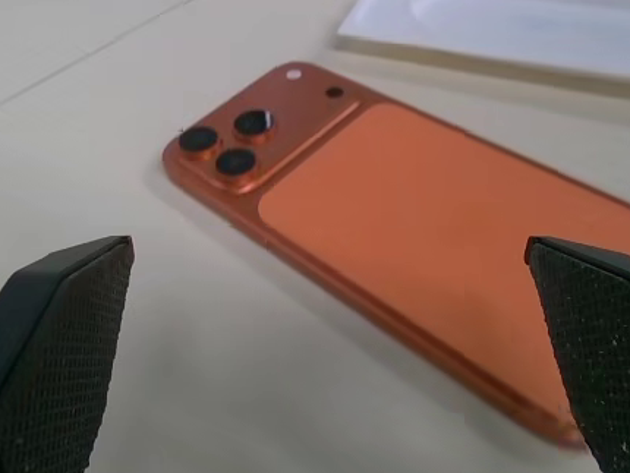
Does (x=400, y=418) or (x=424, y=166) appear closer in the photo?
(x=400, y=418)

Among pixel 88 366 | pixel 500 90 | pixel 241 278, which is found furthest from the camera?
pixel 500 90

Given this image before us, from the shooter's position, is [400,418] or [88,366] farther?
[400,418]

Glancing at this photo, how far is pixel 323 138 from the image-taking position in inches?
7.76

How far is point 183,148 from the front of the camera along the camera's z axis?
194 mm

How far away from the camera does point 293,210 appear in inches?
6.94

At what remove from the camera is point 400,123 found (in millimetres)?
199

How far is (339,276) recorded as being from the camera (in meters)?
0.158

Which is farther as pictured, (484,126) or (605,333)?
(484,126)

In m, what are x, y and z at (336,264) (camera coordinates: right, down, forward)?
(0.006, 0.007, 0.160)

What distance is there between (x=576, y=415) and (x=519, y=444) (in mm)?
49

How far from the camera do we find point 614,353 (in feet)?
0.263

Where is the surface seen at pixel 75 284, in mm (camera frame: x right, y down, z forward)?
(-32, 6, 76)

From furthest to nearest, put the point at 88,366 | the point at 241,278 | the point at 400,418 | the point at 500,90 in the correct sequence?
the point at 500,90 → the point at 241,278 → the point at 400,418 → the point at 88,366

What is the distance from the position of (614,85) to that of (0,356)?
0.226 metres

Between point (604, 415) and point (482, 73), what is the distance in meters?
0.174

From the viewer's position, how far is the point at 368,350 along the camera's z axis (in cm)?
15.7

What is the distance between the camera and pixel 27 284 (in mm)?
71

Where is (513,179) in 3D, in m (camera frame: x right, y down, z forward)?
(0.060, -0.017, 0.178)

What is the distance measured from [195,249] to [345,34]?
0.119 meters

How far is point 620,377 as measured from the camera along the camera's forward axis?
0.079m

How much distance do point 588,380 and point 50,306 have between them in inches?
2.94
